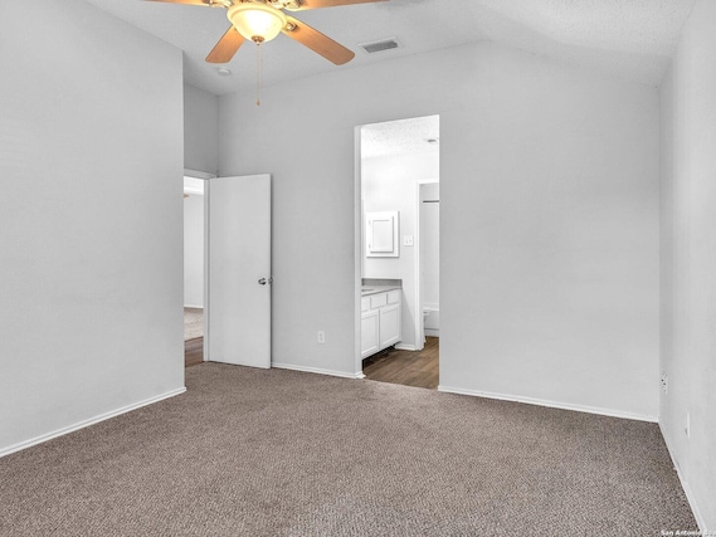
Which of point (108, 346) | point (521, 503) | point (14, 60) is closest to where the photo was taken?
point (521, 503)

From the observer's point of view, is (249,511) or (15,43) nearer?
(249,511)

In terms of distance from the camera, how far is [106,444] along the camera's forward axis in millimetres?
2766

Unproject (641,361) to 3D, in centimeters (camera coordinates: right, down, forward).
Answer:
(191, 63, 308)

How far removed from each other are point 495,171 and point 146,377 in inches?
121

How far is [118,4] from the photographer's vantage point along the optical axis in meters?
3.11

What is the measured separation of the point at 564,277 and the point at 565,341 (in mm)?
462

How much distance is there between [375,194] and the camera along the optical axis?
605 centimetres

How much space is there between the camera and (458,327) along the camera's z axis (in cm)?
366

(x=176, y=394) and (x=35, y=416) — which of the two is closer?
(x=35, y=416)

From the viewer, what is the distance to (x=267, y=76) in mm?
4281

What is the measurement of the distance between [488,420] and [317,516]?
4.97 feet

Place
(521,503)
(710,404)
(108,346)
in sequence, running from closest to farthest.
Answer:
(710,404) → (521,503) → (108,346)

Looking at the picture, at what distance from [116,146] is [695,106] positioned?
3.40 m

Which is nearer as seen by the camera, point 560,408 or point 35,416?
point 35,416

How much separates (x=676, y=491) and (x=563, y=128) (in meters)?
2.34

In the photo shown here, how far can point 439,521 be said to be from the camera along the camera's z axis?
1.92 meters

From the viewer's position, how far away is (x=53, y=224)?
9.42 ft

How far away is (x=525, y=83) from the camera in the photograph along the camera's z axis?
11.2 ft

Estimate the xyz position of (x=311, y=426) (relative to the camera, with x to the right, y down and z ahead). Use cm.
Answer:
(-30, 102, 299)

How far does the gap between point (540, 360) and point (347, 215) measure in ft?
6.53

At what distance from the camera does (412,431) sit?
2.89 m

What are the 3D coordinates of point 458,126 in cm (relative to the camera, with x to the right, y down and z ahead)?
(79, -112, 363)
